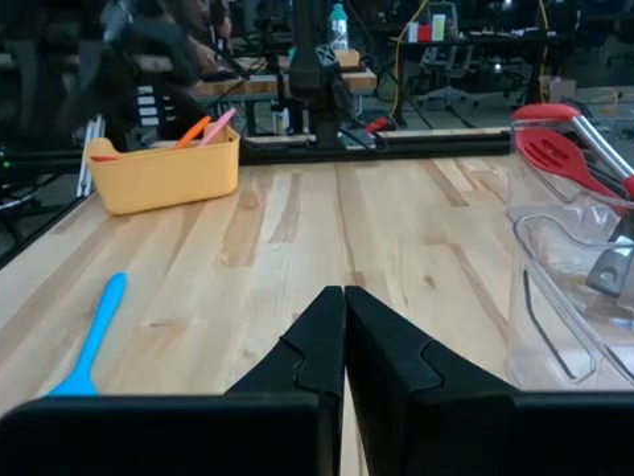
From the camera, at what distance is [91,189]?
2.167ft

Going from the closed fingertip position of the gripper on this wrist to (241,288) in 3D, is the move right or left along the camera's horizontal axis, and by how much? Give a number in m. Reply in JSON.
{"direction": "left", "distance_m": 0.081}

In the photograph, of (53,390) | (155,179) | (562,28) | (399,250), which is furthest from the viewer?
(562,28)

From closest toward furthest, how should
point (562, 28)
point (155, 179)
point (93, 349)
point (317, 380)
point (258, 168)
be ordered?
point (317, 380) < point (93, 349) < point (155, 179) < point (258, 168) < point (562, 28)

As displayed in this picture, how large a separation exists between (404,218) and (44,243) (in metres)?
0.436

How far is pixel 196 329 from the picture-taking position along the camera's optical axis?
14.00 inches

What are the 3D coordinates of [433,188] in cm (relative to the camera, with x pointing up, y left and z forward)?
(7.0, -16.6, 61.2)

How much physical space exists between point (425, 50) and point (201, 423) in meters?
4.135

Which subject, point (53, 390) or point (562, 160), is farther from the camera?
point (562, 160)

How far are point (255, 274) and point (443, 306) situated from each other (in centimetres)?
18.1

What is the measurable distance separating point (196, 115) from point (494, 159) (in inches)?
20.02

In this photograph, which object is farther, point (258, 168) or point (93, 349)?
point (258, 168)

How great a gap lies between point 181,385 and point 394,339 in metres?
0.264

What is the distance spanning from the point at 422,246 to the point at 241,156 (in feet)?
1.336

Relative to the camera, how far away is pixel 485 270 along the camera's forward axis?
1.377 ft

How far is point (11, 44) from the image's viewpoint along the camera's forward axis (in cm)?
34.8

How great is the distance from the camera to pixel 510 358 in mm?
312

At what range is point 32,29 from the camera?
34.9 cm

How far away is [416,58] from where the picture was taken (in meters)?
3.732

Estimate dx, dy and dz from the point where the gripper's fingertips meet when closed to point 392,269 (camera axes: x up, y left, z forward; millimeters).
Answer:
(-12, -66, 320)

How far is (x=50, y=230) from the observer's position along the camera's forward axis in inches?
21.19

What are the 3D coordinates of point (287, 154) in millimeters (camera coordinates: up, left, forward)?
(146, 52, 746)

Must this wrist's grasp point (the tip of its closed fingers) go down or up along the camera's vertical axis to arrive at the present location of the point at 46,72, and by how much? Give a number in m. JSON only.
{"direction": "up", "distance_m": 0.156}

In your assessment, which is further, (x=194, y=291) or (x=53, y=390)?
(x=194, y=291)

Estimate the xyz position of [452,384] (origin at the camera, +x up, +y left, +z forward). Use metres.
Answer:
(-0.021, -0.019, 0.061)

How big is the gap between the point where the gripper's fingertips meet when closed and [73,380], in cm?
28.1

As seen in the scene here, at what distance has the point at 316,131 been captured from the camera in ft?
2.399
